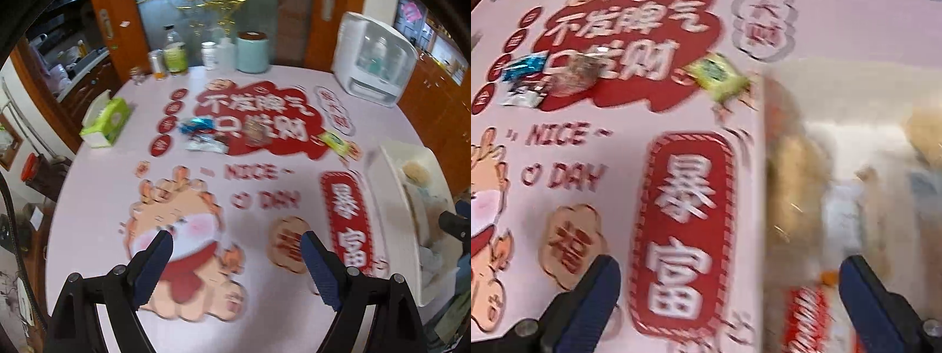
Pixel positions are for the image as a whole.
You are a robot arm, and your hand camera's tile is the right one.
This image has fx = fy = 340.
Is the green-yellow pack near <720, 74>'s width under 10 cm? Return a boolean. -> true
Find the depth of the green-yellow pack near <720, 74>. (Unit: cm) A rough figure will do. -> In this image, the depth of the green-yellow pack near <720, 74> is roughly 36 cm.
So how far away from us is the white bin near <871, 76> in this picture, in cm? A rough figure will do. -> From where the picture was taken, the white bin near <871, 76> is about 27 cm away.
